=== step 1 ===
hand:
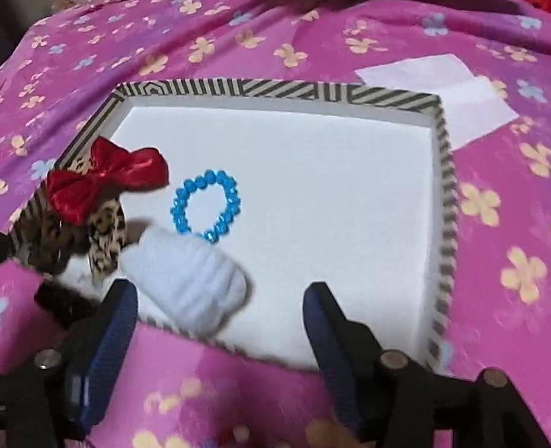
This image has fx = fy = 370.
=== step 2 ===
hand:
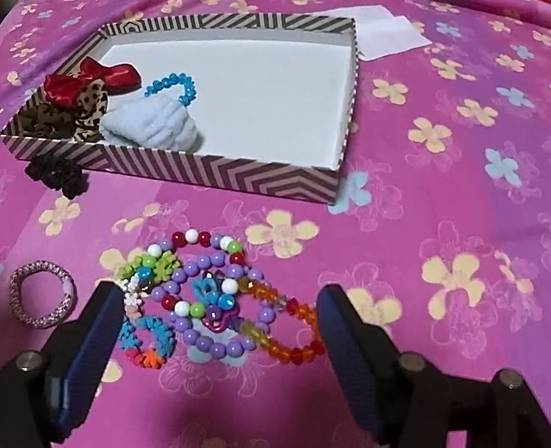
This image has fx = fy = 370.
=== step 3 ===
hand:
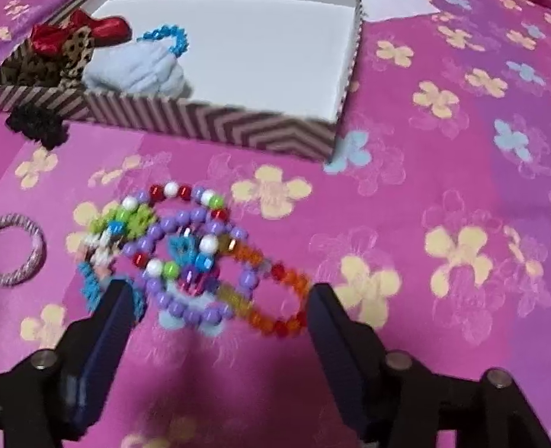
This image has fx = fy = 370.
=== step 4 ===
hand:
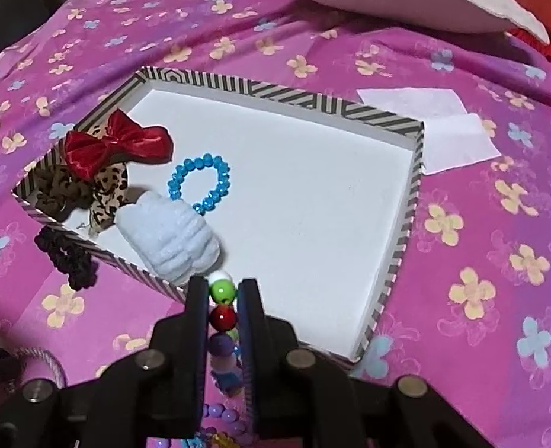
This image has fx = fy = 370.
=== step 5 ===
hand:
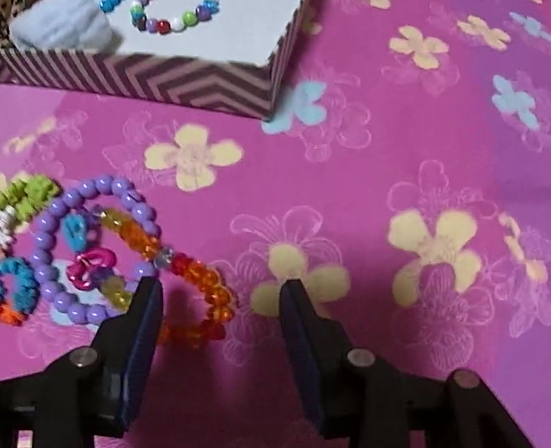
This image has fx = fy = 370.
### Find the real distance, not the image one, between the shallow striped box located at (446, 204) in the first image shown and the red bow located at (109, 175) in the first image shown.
About 10.4 inches.

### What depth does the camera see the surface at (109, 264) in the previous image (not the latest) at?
About 10.3 inches.

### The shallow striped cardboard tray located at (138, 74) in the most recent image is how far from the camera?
About 6.2 inches.

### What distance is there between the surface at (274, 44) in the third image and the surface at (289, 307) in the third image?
About 9.0 inches.

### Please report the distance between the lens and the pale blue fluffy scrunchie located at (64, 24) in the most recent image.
About 6.4 inches.

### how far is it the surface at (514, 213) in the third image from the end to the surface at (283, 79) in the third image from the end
About 7.8 inches.

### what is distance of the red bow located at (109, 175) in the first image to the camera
About 11.1 inches.

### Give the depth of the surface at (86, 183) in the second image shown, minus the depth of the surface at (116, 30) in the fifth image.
2.6 inches.

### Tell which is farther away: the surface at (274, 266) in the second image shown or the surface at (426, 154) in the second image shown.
The surface at (426, 154) in the second image shown.

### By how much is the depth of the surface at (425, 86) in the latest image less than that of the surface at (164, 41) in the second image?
8.7 inches.

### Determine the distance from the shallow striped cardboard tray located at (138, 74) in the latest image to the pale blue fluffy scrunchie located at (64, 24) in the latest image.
About 2.7 inches.

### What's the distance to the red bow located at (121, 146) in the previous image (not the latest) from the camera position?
About 12.6 inches.

